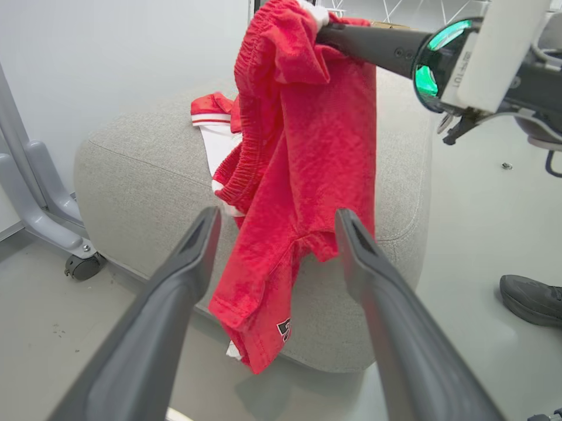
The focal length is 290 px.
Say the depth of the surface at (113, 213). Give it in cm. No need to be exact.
~45 centimetres
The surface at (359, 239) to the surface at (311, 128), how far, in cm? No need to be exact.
~14 centimetres
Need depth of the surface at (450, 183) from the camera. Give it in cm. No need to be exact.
~114 centimetres
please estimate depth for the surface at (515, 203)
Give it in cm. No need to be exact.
~107 centimetres
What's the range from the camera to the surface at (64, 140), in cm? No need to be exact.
~68 centimetres
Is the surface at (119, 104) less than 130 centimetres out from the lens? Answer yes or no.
yes
